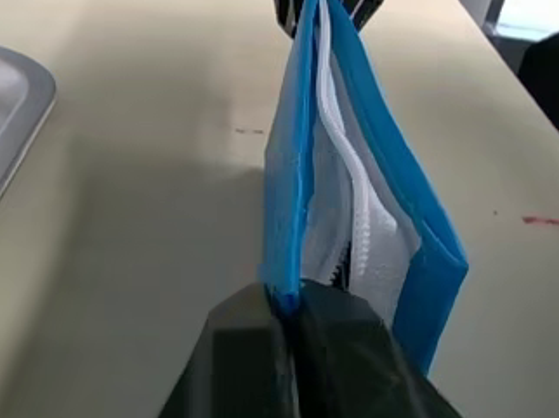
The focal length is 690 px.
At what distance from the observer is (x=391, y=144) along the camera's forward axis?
0.129 m

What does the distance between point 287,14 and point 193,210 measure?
0.240 ft

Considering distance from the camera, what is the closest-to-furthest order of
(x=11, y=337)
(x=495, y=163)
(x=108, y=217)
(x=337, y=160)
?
(x=337, y=160)
(x=11, y=337)
(x=108, y=217)
(x=495, y=163)

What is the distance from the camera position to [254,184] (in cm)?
26.2

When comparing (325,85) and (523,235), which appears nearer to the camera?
(325,85)

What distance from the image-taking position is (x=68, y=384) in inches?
6.54

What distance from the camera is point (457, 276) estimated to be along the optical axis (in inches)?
4.39

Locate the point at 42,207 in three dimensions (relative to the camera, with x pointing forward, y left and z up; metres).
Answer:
(0.228, 0.081, 0.001)

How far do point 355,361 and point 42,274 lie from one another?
149 mm

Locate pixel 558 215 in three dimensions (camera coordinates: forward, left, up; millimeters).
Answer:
(283, -110, -3)

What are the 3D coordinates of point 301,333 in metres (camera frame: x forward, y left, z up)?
(0.083, -0.003, -0.015)

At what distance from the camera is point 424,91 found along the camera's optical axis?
1.224ft

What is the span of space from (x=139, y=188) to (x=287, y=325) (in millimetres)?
167

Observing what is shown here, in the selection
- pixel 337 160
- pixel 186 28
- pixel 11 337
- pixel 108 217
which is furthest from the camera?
pixel 186 28

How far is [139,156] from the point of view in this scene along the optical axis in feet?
0.871

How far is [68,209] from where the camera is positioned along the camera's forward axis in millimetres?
229

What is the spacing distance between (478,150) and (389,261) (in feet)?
0.720

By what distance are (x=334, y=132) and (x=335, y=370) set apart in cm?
6.5

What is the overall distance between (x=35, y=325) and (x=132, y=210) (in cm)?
6.4

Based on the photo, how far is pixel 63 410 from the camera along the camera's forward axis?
159 mm

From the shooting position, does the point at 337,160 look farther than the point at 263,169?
No

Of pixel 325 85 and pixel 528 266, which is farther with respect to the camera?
pixel 528 266

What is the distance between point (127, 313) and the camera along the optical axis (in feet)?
0.624
